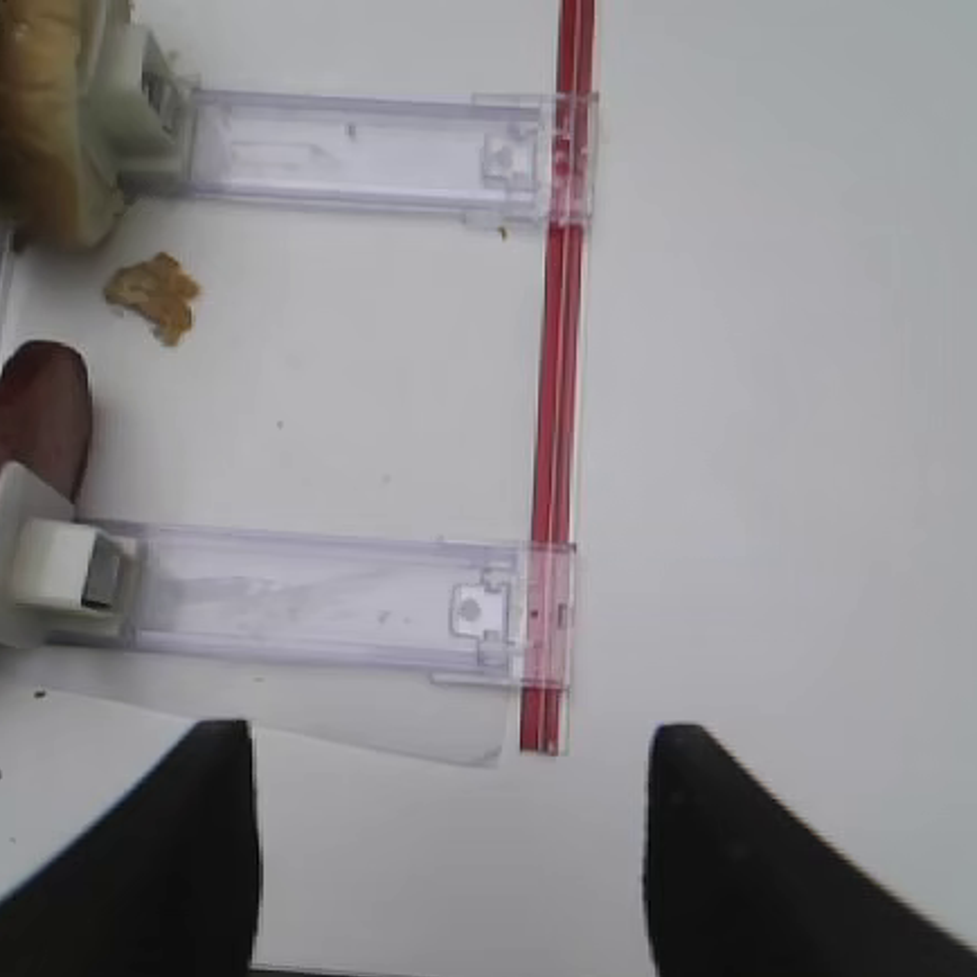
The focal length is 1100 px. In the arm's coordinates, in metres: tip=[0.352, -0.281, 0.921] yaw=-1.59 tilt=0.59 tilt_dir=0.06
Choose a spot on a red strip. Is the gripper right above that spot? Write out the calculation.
Red strip: at (541, 719)
Spot straight below the gripper: (483, 770)
Offset right in the picture ≈ 0.016 m
Offset up in the picture ≈ 0.012 m
Picture right, in the arm's axes = (cos(yaw), sin(yaw)) = (cos(-1.59), sin(-1.59)) = (-0.019, -1.000)
Picture up, in the arm's axes = (-sin(yaw), cos(yaw)) = (1.000, -0.019)
Move = offset right × picture right + offset up × picture up = 0.016 × (-0.019, -1.000) + 0.012 × (1.000, -0.019) = (0.012, -0.016) m
New position = tip + move = (0.352, -0.281) + (0.012, -0.016) = (0.364, -0.297) m
Length of the move = √(0.012² + (-0.016)²) = 0.02000 m
Lined up (within 0.02 m)? 0.02000 ≥ 0.02, so no
